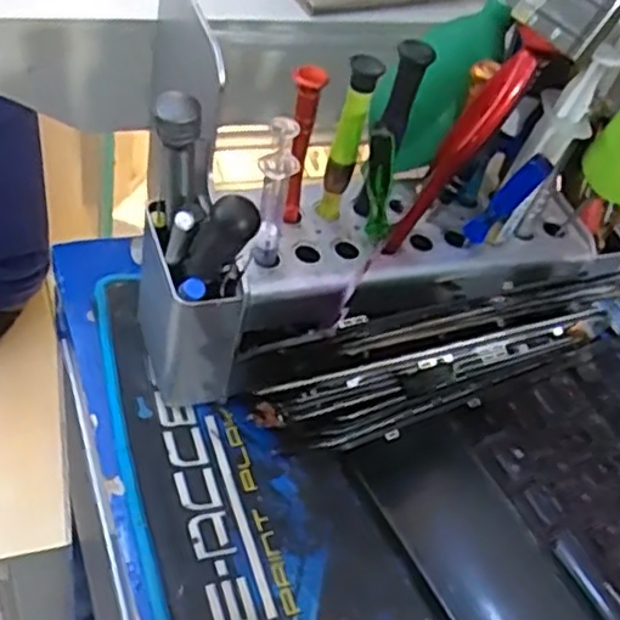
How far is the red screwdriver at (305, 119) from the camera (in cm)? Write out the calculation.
Opposite edges: (309, 64), (298, 222)
Actual span parallel to the image plane ≈ 7.2 cm
Span in pixels = sqrt((309 - 298)^2 + (222 - 64)^2) = 158 px
Focal length ≈ 790 px
Depth = focal length * actual span / span in pixels = 790 * 7.2 / 158 = 36.0 cm
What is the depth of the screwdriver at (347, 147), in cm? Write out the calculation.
Opposite edges: (369, 55), (331, 221)
Actual span parallel to the image plane ≈ 7.9 cm
Span in pixels = sqrt((369 - 331)^2 + (221 - 55)^2) = 170 px
Depth = focal length * actual span / span in pixels = 790 * 7.9 / 170 = 36.7 cm
